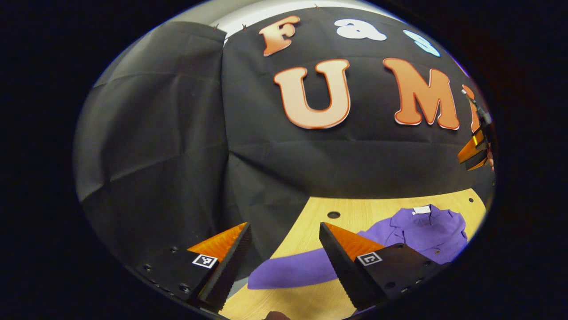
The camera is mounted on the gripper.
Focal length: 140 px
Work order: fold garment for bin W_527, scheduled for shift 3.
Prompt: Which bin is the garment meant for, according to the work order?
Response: Bin W_527

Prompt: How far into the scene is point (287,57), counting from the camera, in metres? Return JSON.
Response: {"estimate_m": 0.502}

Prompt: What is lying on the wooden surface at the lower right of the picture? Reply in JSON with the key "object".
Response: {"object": "purple garment"}

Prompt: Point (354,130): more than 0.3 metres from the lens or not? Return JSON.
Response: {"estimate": true}

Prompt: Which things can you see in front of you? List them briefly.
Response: Wooden table, purple garment, black cloth, large letters, gripper jaws

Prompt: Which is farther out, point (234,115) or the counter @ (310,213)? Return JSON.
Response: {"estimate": "point (234,115)"}

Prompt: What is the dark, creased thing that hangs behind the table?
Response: It is a black cloth backdrop.

